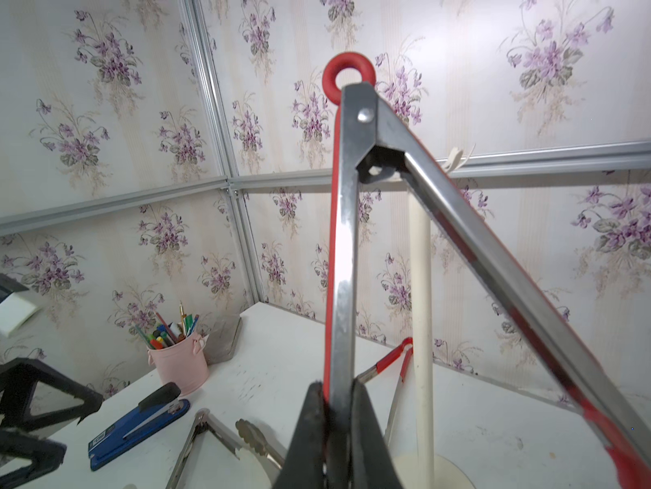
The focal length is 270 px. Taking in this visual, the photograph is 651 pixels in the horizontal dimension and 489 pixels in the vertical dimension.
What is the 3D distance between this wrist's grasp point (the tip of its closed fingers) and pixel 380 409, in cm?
47.2

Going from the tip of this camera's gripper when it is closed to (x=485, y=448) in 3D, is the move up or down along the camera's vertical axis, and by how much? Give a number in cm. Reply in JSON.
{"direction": "down", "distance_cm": 23.8}

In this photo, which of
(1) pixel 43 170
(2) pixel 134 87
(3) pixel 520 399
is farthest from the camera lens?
(2) pixel 134 87

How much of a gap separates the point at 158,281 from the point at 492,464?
2.624 feet

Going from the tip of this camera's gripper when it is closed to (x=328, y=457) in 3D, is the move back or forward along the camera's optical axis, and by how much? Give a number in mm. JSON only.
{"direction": "back", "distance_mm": 17}

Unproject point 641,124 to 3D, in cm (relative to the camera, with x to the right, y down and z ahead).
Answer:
(41.6, -14.7, 33.9)

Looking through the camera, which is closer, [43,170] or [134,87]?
[43,170]

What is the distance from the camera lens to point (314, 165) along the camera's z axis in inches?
26.49

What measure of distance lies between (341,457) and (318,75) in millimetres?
650

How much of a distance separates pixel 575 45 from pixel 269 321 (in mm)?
824

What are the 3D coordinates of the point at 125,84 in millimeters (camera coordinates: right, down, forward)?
(-458, -343, 648)

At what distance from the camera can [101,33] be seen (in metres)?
0.60

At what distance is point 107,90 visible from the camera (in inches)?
24.70

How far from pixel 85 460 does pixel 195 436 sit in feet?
0.63

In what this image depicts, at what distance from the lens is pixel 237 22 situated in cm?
67.2

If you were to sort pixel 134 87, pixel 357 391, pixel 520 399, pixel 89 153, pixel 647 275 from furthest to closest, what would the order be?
1. pixel 134 87
2. pixel 89 153
3. pixel 520 399
4. pixel 647 275
5. pixel 357 391

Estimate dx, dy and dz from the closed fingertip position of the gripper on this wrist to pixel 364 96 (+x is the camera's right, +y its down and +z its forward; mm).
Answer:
(10, -103, 9)

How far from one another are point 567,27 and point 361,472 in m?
0.54

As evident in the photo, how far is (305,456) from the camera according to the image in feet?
0.21

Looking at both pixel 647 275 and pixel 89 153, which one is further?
pixel 89 153

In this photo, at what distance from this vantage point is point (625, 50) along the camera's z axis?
13.06 inches

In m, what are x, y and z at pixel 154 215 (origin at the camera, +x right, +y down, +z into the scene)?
(-0.438, -0.069, 0.727)

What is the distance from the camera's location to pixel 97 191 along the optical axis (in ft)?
2.08

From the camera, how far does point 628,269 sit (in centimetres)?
38.2

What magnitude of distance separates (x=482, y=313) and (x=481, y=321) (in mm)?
18

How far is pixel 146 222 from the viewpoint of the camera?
2.338 feet

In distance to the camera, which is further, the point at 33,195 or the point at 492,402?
the point at 33,195
